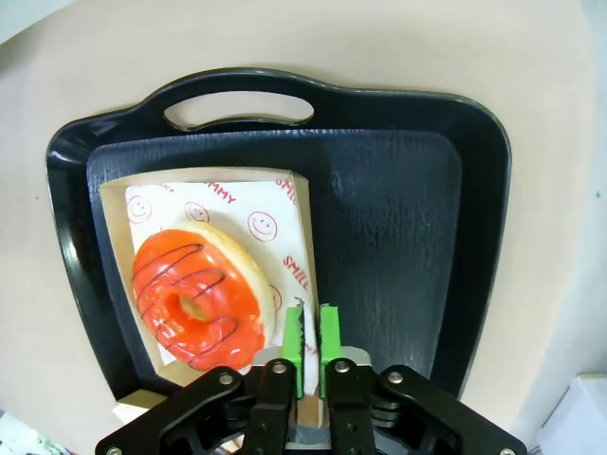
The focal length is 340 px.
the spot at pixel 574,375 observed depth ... 47.1 in
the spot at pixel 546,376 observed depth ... 47.8 in
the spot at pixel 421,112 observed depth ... 6.3 in
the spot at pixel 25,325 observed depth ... 11.6 in
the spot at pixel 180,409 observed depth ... 3.2 in
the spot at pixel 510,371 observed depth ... 8.7 in
